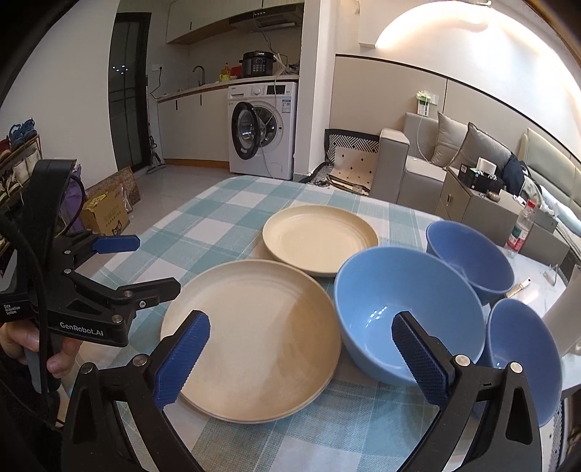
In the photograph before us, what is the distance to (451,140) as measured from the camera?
4.208ft

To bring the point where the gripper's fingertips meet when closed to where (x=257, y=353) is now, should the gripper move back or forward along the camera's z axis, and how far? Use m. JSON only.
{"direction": "forward", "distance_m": 0.093}

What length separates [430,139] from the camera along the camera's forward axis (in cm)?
147.7

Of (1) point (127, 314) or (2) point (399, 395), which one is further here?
(2) point (399, 395)

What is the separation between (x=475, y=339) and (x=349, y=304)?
14.2 cm

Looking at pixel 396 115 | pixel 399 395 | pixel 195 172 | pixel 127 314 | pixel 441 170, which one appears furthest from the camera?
pixel 195 172

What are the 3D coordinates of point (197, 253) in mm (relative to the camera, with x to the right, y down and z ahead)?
(-177, 4, 354)

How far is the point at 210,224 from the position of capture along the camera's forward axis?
42.4 cm

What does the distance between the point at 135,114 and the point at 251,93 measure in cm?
150.1

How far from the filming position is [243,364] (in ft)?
0.686

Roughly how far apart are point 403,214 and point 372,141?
1.660 m

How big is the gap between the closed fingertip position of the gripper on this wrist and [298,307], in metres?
0.145

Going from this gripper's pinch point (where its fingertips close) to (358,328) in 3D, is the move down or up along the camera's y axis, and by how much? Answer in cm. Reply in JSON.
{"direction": "down", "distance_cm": 4.9}

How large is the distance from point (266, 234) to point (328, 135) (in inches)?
73.85

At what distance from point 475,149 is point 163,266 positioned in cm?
175.8

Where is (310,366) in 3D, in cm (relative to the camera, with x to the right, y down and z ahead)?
(1.0, 11.9, 20.9)

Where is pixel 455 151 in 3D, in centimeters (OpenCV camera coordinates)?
(120.7, -78.1, 129.3)

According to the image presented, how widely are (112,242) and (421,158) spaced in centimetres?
205.0

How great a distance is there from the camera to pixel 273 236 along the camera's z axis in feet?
1.274

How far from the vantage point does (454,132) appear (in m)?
1.239

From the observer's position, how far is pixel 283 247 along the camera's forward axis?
379 mm

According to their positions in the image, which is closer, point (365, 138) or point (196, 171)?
point (365, 138)

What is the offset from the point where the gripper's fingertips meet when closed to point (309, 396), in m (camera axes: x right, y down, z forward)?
(0.006, 0.092, 0.039)

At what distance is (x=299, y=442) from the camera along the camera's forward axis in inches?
5.93

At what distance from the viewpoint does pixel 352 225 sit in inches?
16.76

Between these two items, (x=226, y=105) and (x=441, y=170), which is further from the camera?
(x=226, y=105)

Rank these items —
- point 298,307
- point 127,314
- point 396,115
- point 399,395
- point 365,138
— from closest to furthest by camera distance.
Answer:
point 127,314, point 399,395, point 298,307, point 396,115, point 365,138
